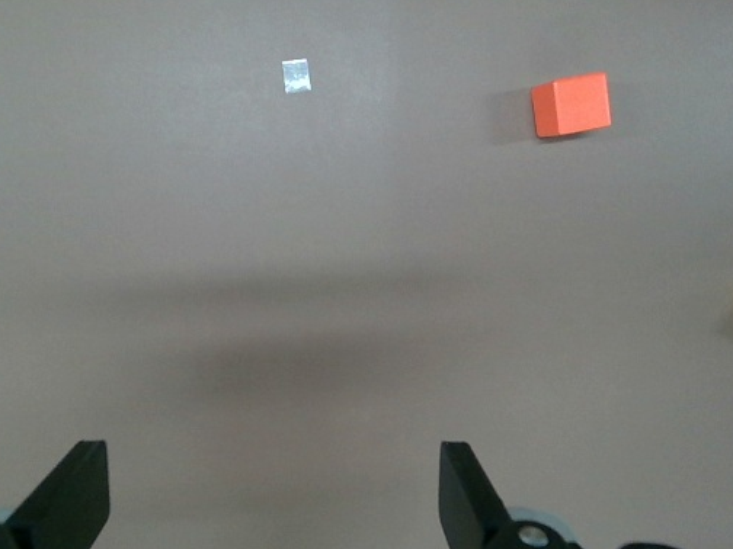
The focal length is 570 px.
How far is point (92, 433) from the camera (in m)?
0.574
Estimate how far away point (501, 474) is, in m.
0.601
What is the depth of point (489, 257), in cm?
56.9
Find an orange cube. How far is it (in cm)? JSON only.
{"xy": [570, 105], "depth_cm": 50.6}
